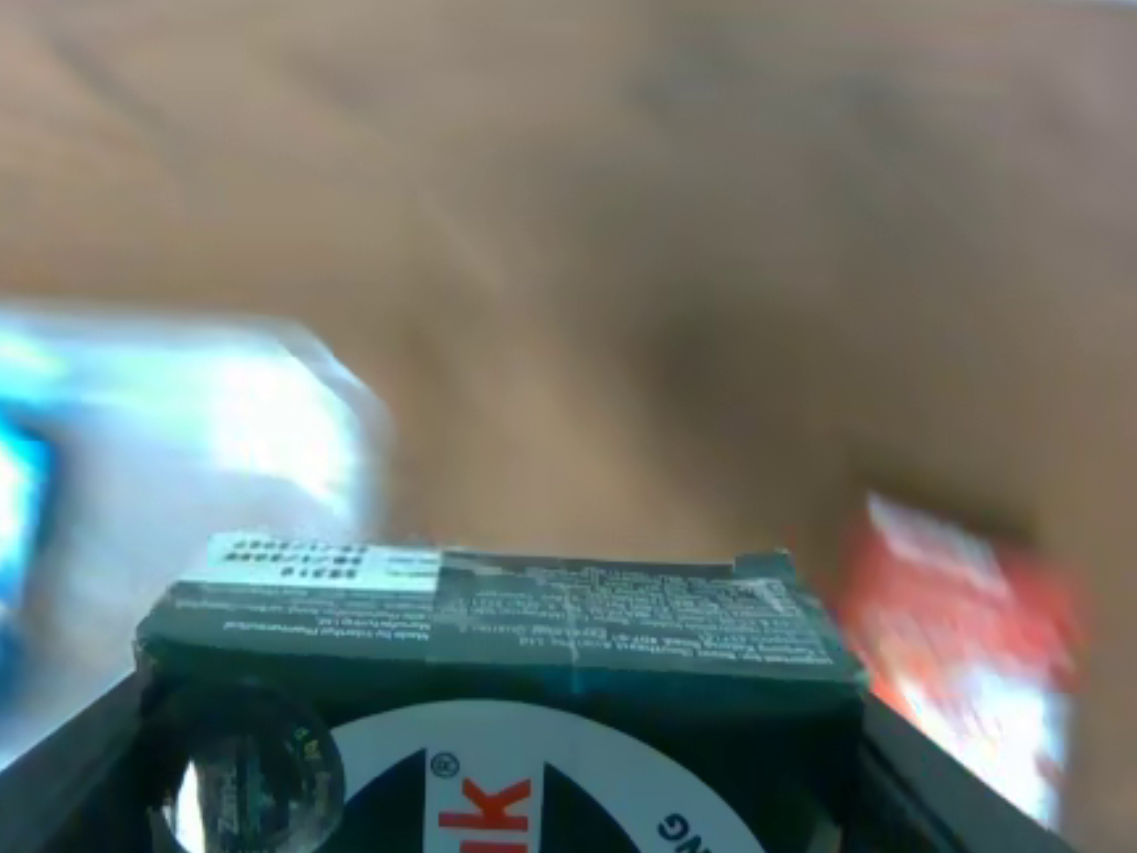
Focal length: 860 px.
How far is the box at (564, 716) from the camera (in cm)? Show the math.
Physical span ~ 6.4 cm
Endpoints: (143, 704), (860, 726)
Span in pixels = sqrt((860 - 143)**2 + (726 - 704)**2) = 717 px
Depth = focal length * physical span / span in pixels = 860 * 6.4 / 717 = 7.7 cm
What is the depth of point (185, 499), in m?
0.309
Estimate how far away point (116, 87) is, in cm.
35.2
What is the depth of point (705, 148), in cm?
34.9
